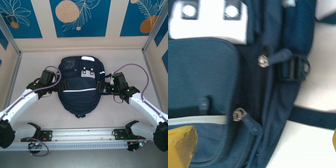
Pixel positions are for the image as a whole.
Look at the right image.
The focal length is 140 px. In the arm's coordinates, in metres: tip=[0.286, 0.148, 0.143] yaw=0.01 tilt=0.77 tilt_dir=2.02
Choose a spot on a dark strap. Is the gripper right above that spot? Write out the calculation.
Dark strap: at (333, 119)
Spot straight below the gripper: (296, 122)
Offset right in the picture ≈ 0.051 m
Offset up in the picture ≈ 0.006 m
Picture right, in the arm's axes = (cos(yaw), sin(yaw)) = (cos(0.01), sin(0.01)) = (1.000, 0.010)
Picture up, in the arm's axes = (-sin(yaw), cos(yaw)) = (-0.010, 1.000)
Move = offset right × picture right + offset up × picture up = 0.051 × (1.000, 0.010) + 0.006 × (-0.010, 1.000) = (0.051, 0.007) m
Target = tip + move = (0.286, 0.148) + (0.051, 0.007) = (0.337, 0.155) m
Distance to move = √(0.051² + 0.007²) = 0.051 m
Lined up (within 0.02 m)? 0.051 ≥ 0.02, so no
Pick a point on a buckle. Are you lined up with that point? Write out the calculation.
Buckle: at (293, 68)
Spot straight below the gripper: (296, 122)
Offset right in the picture ≈ 0.010 m, after correcting for the viewing angle (in raw pixels, the point is left of the landing spot)
Offset up in the picture ≈ 0.064 m
Picture right, in the arm's axes = (cos(yaw), sin(yaw)) = (cos(0.01), sin(0.01)) = (1.000, 0.010)
Picture up, in the arm's axes = (-sin(yaw), cos(yaw)) = (-0.010, 1.000)
Move = offset right × picture right + offset up × picture up = 0.010 × (1.000, 0.010) + 0.064 × (-0.010, 1.000) = (0.009, 0.064) m
Target = tip + move = (0.286, 0.148) + (0.009, 0.064) = (0.295, 0.212) m
Distance to move = √(0.009² + 0.064²) = 0.065 m
Lined up (within 0.02 m)? 0.065 ≥ 0.02, so no
